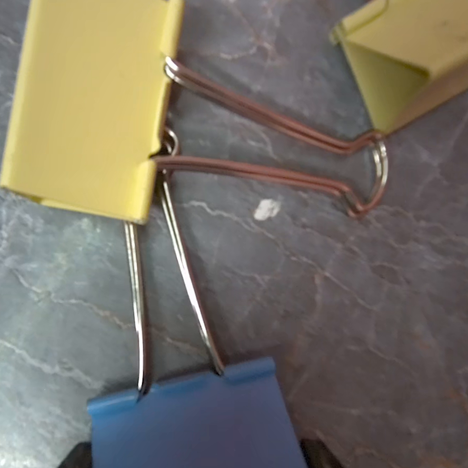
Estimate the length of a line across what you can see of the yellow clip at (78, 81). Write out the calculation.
Actual size ≈ 3.4 cm
Edge pixels: (18, 71), (168, 97)
Size in pixels = √((168 − 18)² + (97 − 71)²) = 152 px
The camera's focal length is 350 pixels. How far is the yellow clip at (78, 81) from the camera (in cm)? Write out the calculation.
Distance = focal length × actual size / size in pixels = 350 × 3.4 / 152 = 7.8 cm
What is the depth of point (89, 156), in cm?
8.3
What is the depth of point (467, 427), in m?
0.106
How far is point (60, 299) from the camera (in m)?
0.100
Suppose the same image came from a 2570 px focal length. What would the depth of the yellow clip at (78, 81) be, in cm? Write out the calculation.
Distance = focal length × actual size / size in pixels = 2570 × 3.4 / 152 = 57.5 cm
